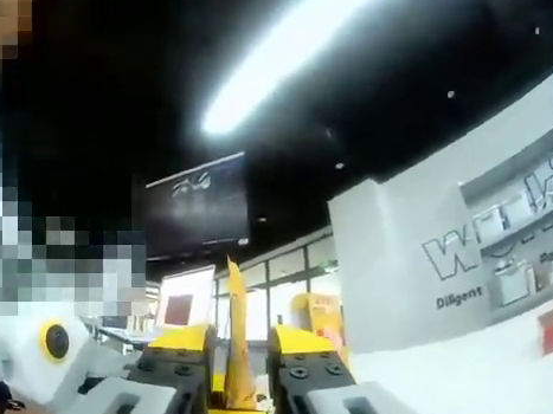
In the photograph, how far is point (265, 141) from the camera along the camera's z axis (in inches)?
99.87

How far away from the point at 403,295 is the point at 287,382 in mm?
2653

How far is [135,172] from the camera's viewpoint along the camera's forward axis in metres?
2.42

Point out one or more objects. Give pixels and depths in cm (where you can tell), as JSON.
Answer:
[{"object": "pouch", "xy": [239, 358]}, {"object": "long bright light strip", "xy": [334, 14], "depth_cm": 127.2}]

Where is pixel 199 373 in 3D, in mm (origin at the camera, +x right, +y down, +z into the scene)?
(-23, 53, 63)

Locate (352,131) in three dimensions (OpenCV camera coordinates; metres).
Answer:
(0.848, -0.815, 2.570)

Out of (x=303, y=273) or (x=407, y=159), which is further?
(x=303, y=273)

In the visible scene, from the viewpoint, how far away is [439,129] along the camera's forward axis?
2535mm

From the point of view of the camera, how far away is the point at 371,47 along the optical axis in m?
1.79

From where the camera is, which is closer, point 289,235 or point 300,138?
point 300,138

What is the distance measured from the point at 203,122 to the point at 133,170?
105.0cm

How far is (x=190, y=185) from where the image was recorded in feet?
2.96

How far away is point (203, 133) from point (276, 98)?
76.8 centimetres

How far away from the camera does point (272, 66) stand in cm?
160.5

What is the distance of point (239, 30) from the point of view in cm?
150.5

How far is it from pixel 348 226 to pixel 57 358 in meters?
3.01

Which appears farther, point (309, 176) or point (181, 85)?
point (309, 176)

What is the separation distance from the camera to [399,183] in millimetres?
2663
